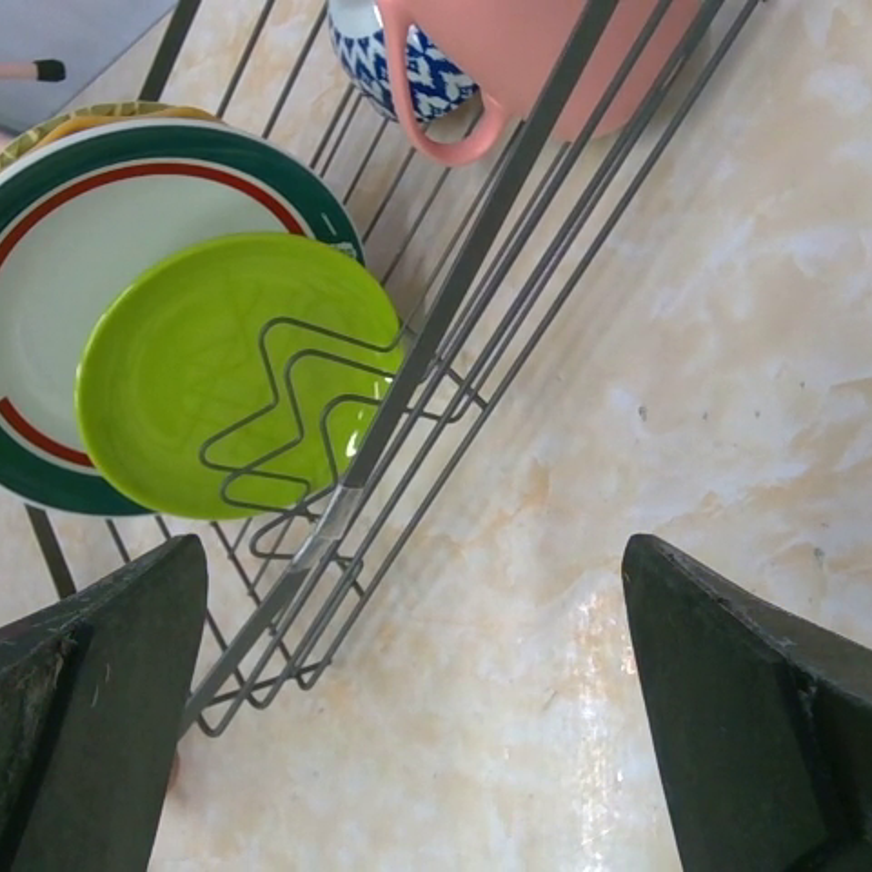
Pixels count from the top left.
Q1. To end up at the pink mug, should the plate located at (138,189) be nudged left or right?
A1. right

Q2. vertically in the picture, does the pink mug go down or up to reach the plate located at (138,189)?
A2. down

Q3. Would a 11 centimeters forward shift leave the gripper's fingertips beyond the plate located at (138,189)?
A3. no

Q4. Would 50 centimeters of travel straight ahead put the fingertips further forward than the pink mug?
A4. yes

